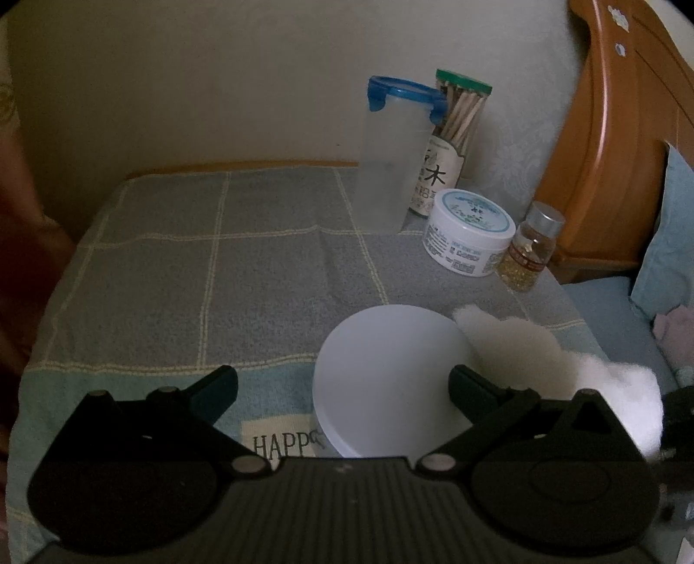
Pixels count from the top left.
Looking through the camera, the spot at (148, 117) is about 347 mm away.
From the viewpoint of this photo, the spot at (487, 81) is 408 mm away.
Straight-line distance, the spot at (204, 400) to the spot at (148, 117): 437 mm.
